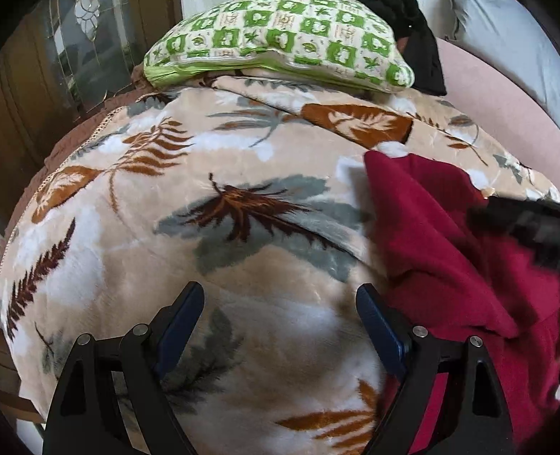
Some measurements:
What is the depth value of the surface at 295,304? In cm, please. Digits only.
Answer: 12.2
Give me the range from the camera to the surface at 288,188. In cm, please. Digits only.
Answer: 19.1
Out of the surface at 221,337 and the surface at 275,267, which one is the farther away?
Answer: surface at 275,267
How far off is the surface at 432,235 from whoever took this picture? In cm, please. Digits only.
Answer: 11.7
Is the surface at 118,122 nearer than 15 cm to the camera or not? True or false?
Answer: False
If I drew a straight line from the surface at 432,235 to the surface at 275,267, how long would it be? In cm, please. Digits only.
Answer: 10.4
